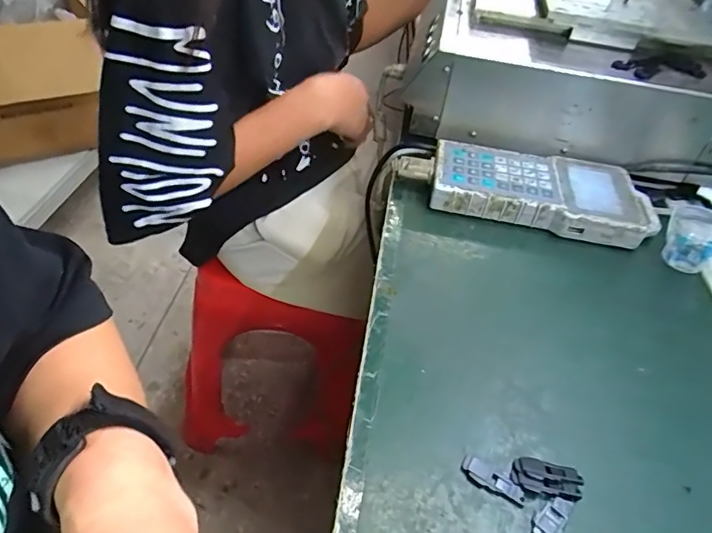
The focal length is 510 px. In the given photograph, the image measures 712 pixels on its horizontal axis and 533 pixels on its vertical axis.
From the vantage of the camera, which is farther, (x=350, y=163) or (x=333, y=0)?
(x=350, y=163)

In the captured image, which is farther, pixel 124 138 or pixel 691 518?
pixel 124 138

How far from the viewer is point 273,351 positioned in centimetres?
122.3

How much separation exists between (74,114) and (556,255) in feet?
4.112

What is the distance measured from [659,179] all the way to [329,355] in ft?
1.747

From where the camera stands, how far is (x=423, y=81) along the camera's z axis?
56.6cm

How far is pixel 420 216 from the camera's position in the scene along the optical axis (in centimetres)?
50.9

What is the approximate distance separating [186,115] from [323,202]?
237 mm

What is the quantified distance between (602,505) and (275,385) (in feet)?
2.943

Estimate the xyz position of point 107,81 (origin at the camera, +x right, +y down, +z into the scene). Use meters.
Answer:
(-0.240, -0.179, 0.489)

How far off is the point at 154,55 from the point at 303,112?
0.159 m

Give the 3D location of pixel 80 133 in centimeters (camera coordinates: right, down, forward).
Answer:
(-70.6, -34.1, 129.8)

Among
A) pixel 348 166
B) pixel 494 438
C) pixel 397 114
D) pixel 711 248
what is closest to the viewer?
pixel 494 438

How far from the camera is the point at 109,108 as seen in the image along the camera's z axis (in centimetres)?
49.7

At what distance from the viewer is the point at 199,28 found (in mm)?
445

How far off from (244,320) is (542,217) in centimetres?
51.5

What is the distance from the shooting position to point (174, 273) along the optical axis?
135.8cm

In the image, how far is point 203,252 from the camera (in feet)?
2.591

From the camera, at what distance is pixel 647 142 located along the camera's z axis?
53.5 cm

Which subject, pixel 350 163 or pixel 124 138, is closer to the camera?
pixel 124 138

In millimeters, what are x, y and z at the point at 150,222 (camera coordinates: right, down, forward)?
(-220, -47, 546)

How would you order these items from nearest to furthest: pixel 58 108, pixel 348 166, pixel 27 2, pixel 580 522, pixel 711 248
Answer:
pixel 580 522
pixel 711 248
pixel 348 166
pixel 27 2
pixel 58 108

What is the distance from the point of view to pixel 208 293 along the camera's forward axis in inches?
32.26
